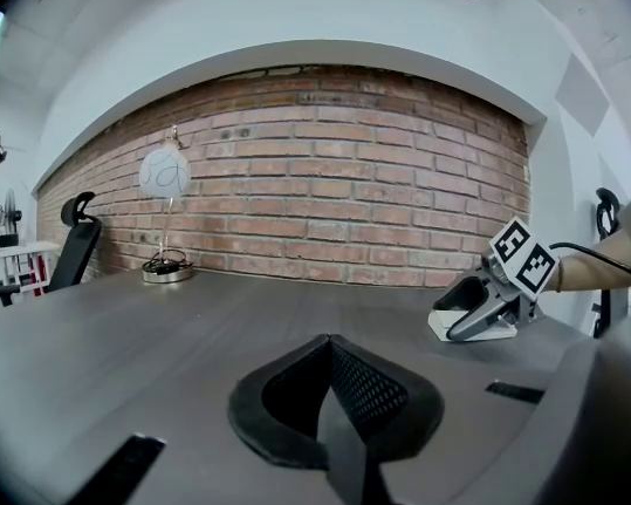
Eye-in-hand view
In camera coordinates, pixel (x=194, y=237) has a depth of 0.550 meters.
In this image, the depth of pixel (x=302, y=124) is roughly 0.466 meters.
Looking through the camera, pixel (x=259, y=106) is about 0.470 meters away.
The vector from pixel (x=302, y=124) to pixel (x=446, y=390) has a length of 0.661 meters.
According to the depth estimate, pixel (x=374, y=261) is 0.497 meters from the camera.
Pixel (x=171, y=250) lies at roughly 0.568 meters from the camera.
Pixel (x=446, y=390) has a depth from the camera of 0.136 meters.
